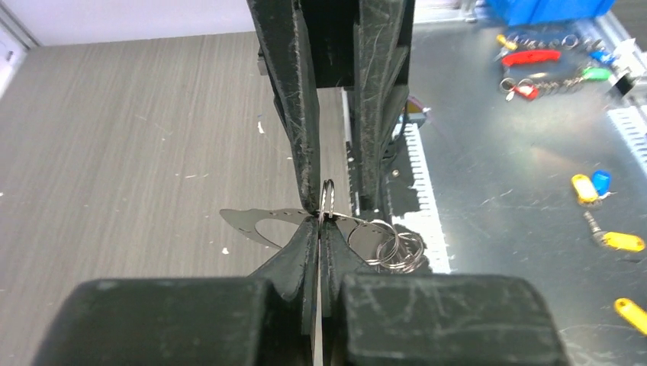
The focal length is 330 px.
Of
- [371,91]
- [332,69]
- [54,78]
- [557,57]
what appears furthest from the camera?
[54,78]

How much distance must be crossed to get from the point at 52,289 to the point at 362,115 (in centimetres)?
56.9

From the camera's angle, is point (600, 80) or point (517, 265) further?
point (600, 80)

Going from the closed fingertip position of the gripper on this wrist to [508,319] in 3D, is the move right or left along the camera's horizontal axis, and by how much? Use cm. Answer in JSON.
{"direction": "right", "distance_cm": 2.0}

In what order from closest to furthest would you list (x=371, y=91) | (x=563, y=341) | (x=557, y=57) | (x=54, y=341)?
1. (x=54, y=341)
2. (x=371, y=91)
3. (x=563, y=341)
4. (x=557, y=57)

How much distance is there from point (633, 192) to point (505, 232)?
0.703 ft

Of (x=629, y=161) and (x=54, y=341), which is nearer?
(x=54, y=341)

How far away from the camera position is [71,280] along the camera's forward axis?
48.0cm

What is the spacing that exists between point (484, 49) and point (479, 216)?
384mm

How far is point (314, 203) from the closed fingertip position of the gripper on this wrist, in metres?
0.021

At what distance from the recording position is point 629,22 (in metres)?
0.699

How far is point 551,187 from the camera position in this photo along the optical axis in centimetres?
50.6

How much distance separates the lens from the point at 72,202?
0.546 m

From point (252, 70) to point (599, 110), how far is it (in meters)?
0.651

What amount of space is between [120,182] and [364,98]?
571 mm

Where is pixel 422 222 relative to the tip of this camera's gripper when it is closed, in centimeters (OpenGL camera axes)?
(15.0, -3.8, -34.1)

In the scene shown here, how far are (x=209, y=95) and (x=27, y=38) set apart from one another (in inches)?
19.79

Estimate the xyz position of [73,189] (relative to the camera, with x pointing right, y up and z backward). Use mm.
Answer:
(-428, -8, -560)

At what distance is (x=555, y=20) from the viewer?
689mm

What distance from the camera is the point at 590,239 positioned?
1.515ft

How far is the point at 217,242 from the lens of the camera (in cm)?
49.6

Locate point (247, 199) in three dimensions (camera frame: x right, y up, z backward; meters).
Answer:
(-0.121, -0.023, -0.529)

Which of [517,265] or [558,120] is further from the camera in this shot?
[558,120]

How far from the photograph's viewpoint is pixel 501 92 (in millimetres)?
608

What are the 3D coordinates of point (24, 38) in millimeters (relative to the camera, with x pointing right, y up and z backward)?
(-693, 339, -757)

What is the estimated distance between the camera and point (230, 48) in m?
0.721

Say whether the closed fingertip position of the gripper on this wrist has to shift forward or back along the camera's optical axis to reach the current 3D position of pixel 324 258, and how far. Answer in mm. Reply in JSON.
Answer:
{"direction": "back", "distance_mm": 51}
